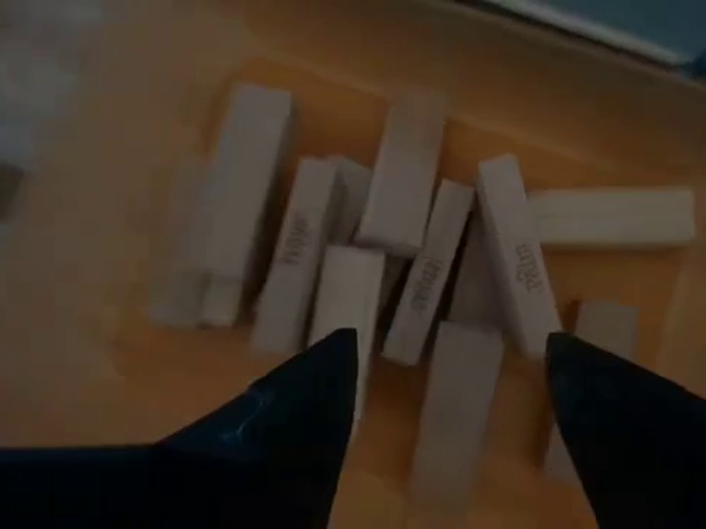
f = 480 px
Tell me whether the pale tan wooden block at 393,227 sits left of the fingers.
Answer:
yes
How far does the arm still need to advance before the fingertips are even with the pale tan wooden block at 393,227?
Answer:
About 8.4 centimetres, forward only.
